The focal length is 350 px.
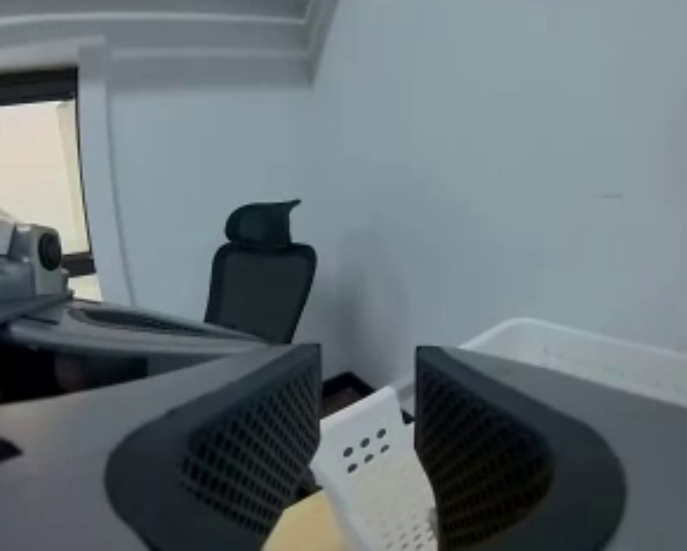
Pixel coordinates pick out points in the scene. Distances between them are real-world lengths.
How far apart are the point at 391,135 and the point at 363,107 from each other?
19.9cm

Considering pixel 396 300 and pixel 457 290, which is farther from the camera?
pixel 396 300

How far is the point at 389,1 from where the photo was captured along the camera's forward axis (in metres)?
0.934

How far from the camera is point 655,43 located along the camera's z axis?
0.408 m

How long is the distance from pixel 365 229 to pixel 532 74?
0.916m

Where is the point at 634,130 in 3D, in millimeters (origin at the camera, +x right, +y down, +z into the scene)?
(559, -244, 513)

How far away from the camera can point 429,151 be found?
3.326 ft

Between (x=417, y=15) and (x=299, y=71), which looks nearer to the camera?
(x=417, y=15)

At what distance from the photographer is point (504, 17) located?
64.0 centimetres

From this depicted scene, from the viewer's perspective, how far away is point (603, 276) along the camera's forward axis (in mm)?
676

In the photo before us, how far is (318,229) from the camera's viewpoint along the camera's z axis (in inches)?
68.77

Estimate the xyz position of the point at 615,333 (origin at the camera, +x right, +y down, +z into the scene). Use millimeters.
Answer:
(592, 162, 689)

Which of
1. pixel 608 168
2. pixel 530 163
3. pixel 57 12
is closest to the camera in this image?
pixel 608 168

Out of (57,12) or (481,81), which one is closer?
(481,81)

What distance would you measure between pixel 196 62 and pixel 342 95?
0.668 m

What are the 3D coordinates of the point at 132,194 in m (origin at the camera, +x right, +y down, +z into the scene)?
(-0.857, -0.286, 1.322)

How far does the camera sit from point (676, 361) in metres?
0.241

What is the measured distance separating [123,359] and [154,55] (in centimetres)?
160.0

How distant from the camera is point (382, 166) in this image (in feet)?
4.063

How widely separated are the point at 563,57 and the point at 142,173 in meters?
1.500

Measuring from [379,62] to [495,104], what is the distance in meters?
0.513

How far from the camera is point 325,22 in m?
1.281

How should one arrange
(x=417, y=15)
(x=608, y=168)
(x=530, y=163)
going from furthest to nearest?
(x=417, y=15) > (x=530, y=163) > (x=608, y=168)
